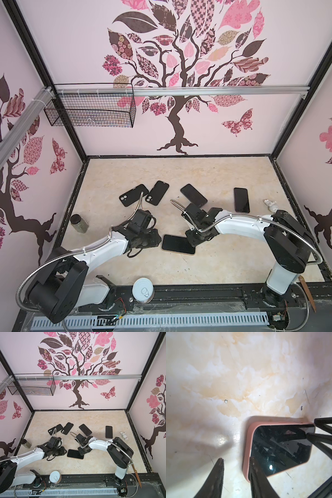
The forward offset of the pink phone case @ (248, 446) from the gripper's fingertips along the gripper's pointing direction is two centimetres.
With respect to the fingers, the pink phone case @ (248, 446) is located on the right.
